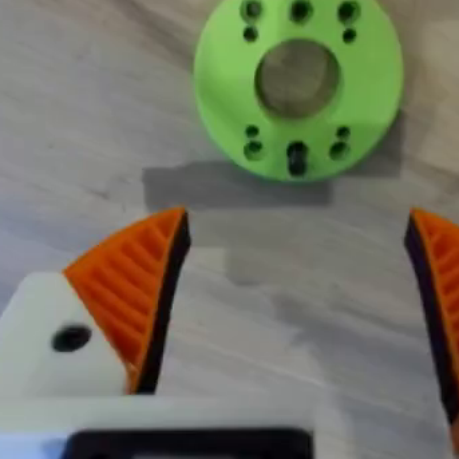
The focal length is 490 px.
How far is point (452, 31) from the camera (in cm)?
22.0
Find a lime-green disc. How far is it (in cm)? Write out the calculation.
Position in the image: (279, 10)
Edges: (194, 78), (402, 78)
Apparent span = 402 - 194 = 208 px
Real span: about 8.8 cm
Depth = focal length * real span / apparent span = 490 * 8.8 / 208 = 20.7 cm
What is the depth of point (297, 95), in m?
0.23
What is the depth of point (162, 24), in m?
0.21
